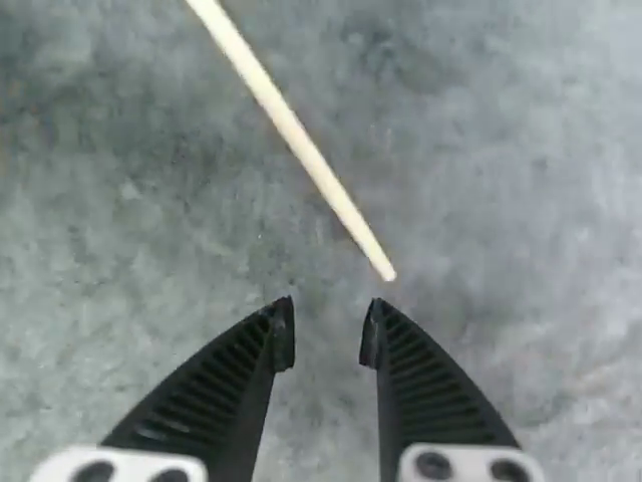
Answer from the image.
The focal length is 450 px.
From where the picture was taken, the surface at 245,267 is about 146 mm away.
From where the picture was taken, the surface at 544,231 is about 158 mm away.
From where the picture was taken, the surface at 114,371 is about 148 mm away.
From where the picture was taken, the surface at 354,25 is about 132 mm away.
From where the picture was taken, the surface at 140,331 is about 146 mm away.
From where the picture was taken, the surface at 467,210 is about 152 mm away.
